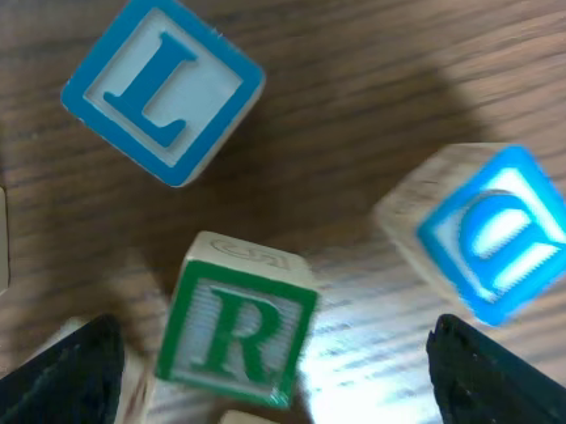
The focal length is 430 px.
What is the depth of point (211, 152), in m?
0.089
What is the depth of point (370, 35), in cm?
11.6
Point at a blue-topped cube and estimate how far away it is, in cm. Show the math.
Position in the image: (163, 88)
Opposite edges: (101, 38), (225, 136)
Apparent span = sqrt((225 - 101)^2 + (136 - 38)^2) = 158 px
Actual span: about 3.1 cm
Depth = focal length * actual span / apparent span = 430 * 3.1 / 158 = 8.4 cm
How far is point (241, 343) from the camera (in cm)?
9.0
